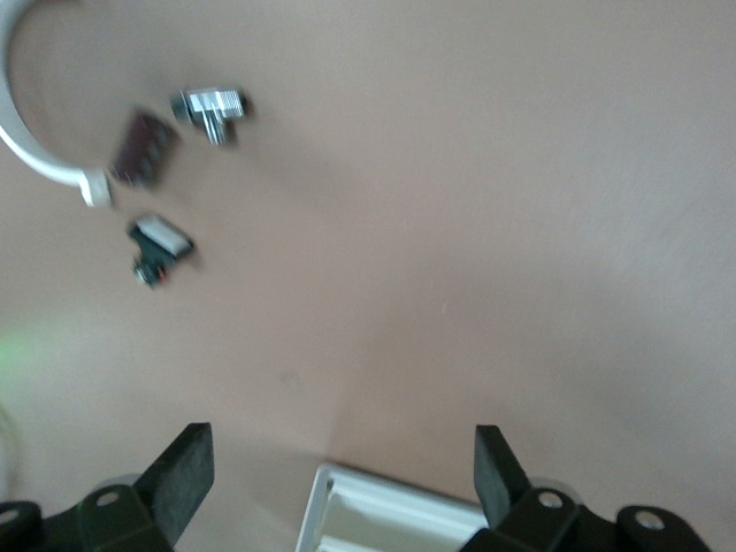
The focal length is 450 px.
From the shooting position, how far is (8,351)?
50.0 cm

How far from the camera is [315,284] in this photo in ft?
1.372

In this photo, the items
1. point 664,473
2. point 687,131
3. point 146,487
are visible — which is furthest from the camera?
point 664,473

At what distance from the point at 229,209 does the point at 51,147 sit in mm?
177

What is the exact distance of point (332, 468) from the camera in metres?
0.475

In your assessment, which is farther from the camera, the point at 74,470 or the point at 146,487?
the point at 74,470

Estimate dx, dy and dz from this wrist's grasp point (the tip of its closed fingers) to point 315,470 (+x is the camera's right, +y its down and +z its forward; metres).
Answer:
(-0.052, 0.151, 0.334)

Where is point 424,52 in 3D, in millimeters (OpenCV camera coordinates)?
(41, -174, 338)

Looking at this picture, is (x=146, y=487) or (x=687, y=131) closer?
(x=146, y=487)

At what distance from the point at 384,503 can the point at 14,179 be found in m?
0.488

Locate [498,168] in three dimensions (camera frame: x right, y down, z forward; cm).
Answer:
(10.3, -9.1, 36.0)

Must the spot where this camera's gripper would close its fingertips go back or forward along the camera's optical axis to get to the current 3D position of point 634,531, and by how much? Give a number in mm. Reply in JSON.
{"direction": "back", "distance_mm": 73}

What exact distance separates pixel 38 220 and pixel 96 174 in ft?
0.305

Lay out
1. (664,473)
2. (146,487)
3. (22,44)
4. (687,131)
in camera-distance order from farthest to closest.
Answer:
(664,473)
(22,44)
(687,131)
(146,487)

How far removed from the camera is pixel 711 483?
43.2 cm

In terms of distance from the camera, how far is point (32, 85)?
1.282 ft

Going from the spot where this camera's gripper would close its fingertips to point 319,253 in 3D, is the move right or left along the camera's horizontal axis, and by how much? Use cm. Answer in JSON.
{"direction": "left", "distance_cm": 3.8}

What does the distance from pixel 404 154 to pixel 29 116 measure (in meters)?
0.343

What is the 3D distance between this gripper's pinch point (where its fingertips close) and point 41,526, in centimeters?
9.0

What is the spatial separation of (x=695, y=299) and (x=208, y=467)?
1.313ft

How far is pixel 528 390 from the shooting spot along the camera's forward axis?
42.5 cm

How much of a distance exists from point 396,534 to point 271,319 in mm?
268

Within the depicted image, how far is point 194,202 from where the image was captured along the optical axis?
40.7 centimetres

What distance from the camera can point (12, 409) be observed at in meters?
0.531

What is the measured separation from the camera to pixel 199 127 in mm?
382

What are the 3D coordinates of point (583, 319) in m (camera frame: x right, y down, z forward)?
(0.188, 0.034, 0.393)

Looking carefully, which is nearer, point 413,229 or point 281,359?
point 413,229
